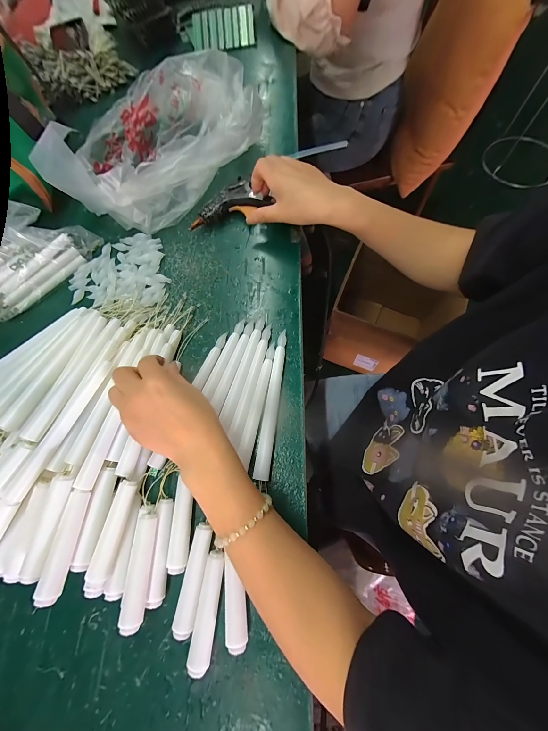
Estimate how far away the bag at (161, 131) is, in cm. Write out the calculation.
Edge pixels: (39, 175), (242, 64)
Physical size ≈ 34.9 cm
Size in the image = √((242 − 39)² + (175 − 64)²) = 231 px
Focal length ≈ 270 px
Depth = focal length × physical size ÷ size in the image = 270 × 34.9 ÷ 231 = 40.8 cm
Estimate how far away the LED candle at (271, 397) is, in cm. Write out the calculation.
Edge pixels: (282, 331), (260, 482)
Physical size ≈ 17.5 cm
Size in the image = √((282 − 260)² + (482 − 331)²) = 153 px
Depth = focal length × physical size ÷ size in the image = 270 × 17.5 ÷ 153 = 30.9 cm
